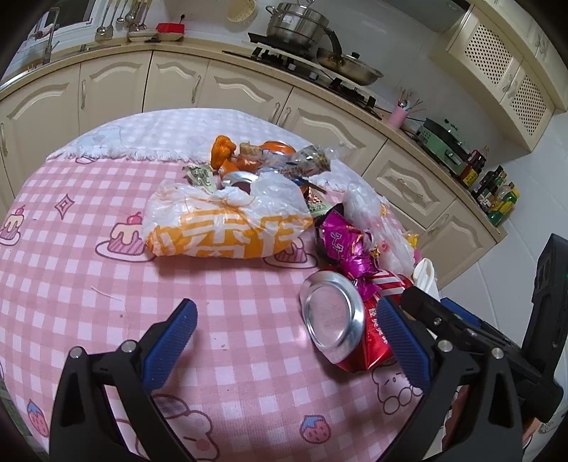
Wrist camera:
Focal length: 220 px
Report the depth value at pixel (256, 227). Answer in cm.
16 centimeters.
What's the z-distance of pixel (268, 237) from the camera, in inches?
6 inches.
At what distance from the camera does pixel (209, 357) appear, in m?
0.12 meters.
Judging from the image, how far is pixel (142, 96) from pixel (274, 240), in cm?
129 centimeters.
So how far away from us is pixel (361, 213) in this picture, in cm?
20 centimeters.
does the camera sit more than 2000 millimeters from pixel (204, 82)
No.
